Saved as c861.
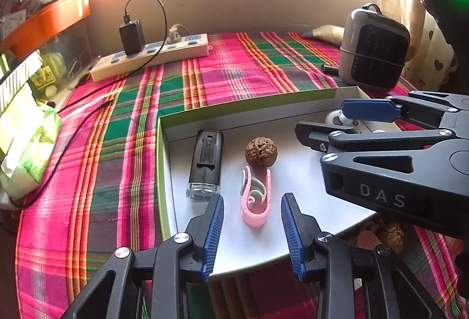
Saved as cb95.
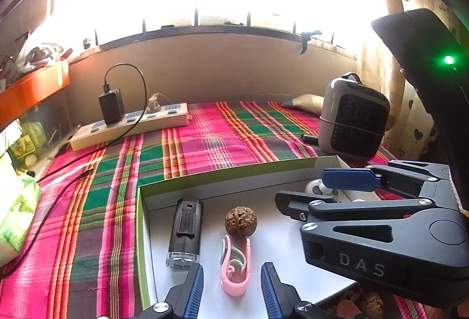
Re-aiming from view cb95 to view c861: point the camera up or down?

Down.

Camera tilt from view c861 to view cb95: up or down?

Up.

